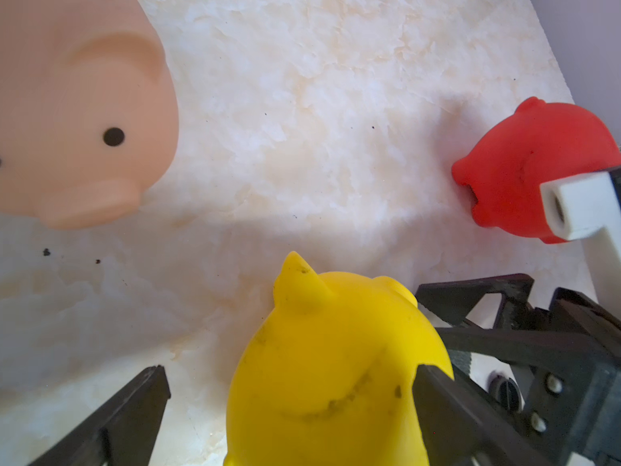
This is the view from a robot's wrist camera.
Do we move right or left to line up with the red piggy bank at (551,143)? right
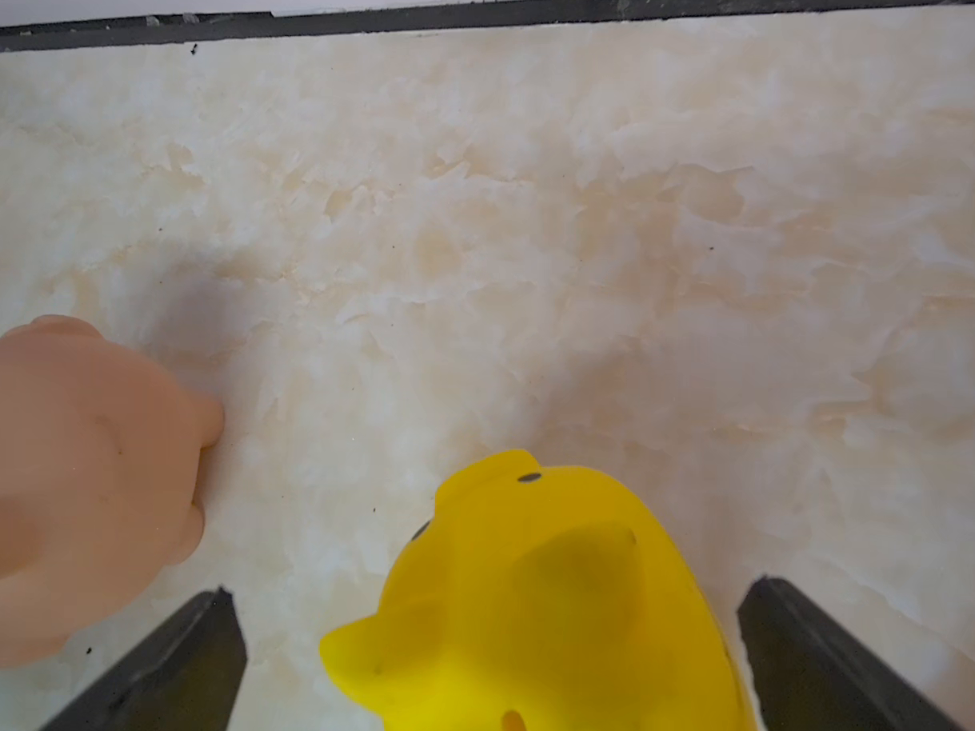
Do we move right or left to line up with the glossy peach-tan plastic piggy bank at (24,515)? left
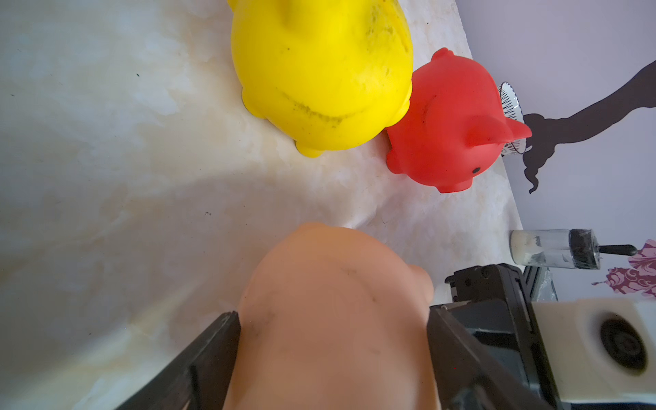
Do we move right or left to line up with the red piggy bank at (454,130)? right
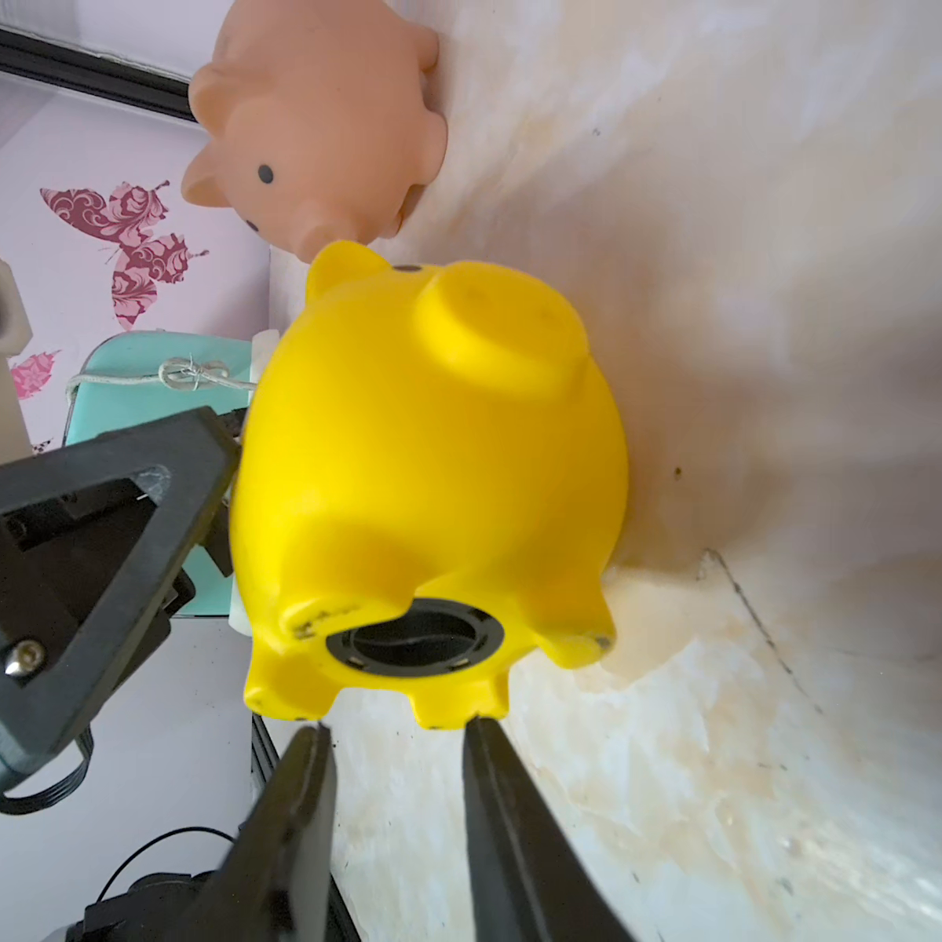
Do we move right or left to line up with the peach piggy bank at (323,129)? left
